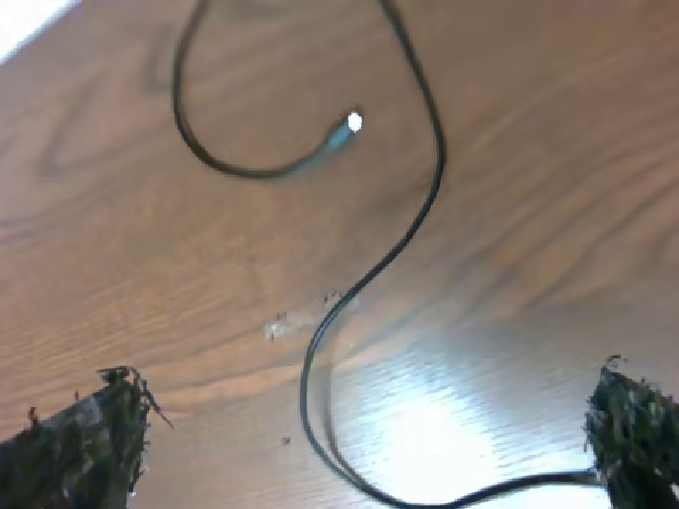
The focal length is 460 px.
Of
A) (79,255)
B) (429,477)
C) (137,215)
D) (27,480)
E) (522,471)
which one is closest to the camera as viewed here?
(27,480)

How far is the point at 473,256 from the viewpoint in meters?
0.296

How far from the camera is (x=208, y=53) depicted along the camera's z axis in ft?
1.119

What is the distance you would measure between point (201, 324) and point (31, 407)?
23.2 centimetres

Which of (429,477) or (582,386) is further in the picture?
(429,477)

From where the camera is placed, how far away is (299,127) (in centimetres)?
32.5

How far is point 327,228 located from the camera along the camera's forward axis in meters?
0.328

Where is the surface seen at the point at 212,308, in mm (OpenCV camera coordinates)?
(-101, 44, 372)

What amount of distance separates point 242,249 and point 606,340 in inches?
10.14

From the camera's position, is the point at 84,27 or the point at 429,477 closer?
the point at 429,477

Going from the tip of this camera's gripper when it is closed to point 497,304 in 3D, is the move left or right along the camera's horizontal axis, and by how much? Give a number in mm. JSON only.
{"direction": "right", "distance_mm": 99}

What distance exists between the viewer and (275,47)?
0.322m

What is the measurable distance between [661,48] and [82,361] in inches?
19.77

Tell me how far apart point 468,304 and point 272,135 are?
0.182 meters

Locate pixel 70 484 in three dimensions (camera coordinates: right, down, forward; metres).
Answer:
(-0.044, 0.038, 0.076)

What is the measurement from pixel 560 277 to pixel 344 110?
0.178m

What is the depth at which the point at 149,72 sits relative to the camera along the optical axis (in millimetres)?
361

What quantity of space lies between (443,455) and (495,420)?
47 mm

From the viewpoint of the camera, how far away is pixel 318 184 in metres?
0.325

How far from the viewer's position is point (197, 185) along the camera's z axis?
1.185 feet

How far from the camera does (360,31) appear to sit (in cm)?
30.0

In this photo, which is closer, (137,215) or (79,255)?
(137,215)

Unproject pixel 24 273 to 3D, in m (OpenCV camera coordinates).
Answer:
(-0.296, 0.018, 0.441)

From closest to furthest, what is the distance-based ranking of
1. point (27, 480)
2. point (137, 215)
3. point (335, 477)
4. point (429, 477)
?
1. point (27, 480)
2. point (429, 477)
3. point (335, 477)
4. point (137, 215)

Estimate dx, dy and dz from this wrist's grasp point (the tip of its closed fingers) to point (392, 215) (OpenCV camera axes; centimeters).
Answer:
(3.3, -6.1, 21.6)

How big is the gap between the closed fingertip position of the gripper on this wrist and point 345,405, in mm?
261

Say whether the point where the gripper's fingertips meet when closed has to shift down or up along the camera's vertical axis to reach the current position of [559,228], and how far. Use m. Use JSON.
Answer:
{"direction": "up", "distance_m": 0.050}
